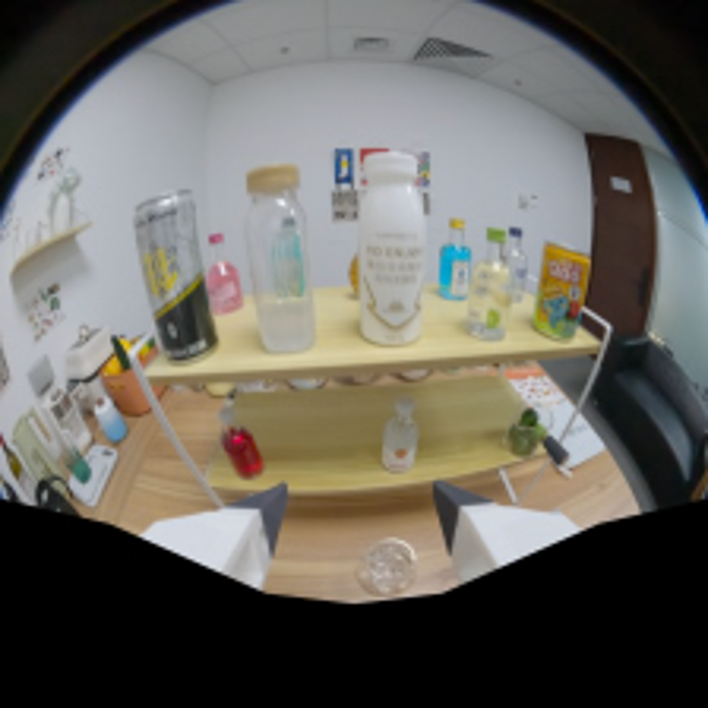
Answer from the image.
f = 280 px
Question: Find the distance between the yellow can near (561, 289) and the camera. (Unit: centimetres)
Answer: Roughly 19.7 centimetres.

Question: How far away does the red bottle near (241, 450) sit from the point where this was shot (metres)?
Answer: Roughly 0.275 metres.

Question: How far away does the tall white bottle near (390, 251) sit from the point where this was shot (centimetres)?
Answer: Roughly 18.1 centimetres.

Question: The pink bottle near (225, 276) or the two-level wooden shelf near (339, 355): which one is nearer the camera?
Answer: The two-level wooden shelf.

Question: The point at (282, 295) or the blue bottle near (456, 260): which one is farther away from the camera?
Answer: The blue bottle near (456, 260).

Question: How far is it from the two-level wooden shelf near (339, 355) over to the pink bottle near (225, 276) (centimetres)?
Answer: Roughly 18.4 centimetres.

